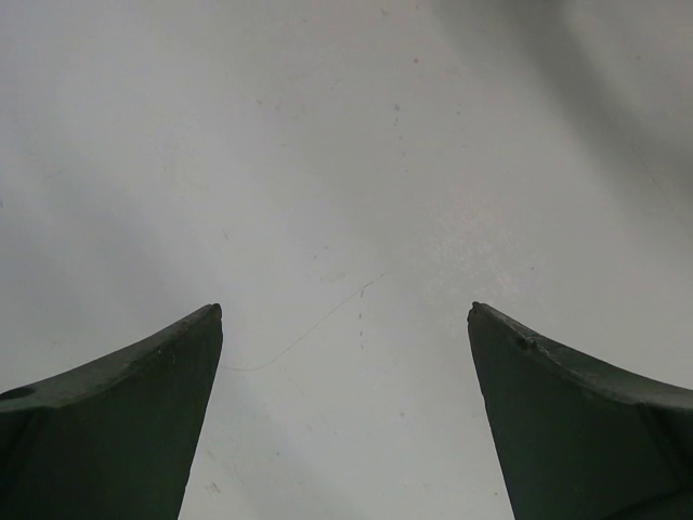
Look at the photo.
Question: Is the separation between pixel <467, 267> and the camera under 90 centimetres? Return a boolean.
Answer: true

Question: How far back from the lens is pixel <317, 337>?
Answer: 36.4 centimetres

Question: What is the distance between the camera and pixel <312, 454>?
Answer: 36.4 centimetres

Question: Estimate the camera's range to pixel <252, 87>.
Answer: 35.4 centimetres

